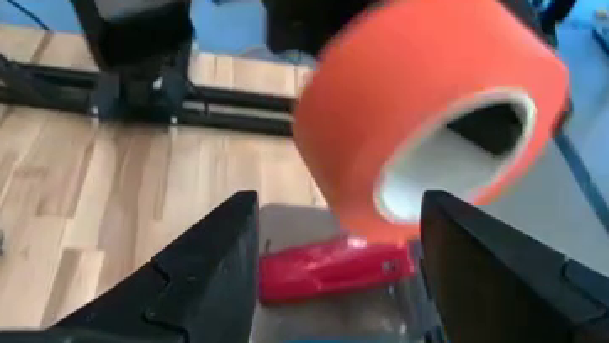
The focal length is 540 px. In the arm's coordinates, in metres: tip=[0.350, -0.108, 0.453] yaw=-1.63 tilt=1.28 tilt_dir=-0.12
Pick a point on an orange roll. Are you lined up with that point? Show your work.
Orange roll: pixel (433, 58)
Where the gripper would land, going straight down: below the image
Error right in the image ≈ 0.012 m
Error up in the image ≈ 0.019 m
Image right, in the arm's axes = (cos(yaw), sin(yaw)) = (cos(-1.63), sin(-1.63)) = (-0.059, -0.998)
Image up, in the arm's axes = (-sin(yaw), cos(yaw)) = (0.998, -0.059)
Move = error right * image right + error up * image up = 0.012 * (-0.059, -0.998) + 0.019 * (0.998, -0.059) = (0.018, -0.013) m
New position = tip + move = (0.350, -0.108) + (0.018, -0.013) = (0.368, -0.121) m
Distance to move = sqrt(0.018^2 + (-0.013)^2) = 0.022 m
Lined up (within 0.02 m)? 0.022 >= 0.02, so no
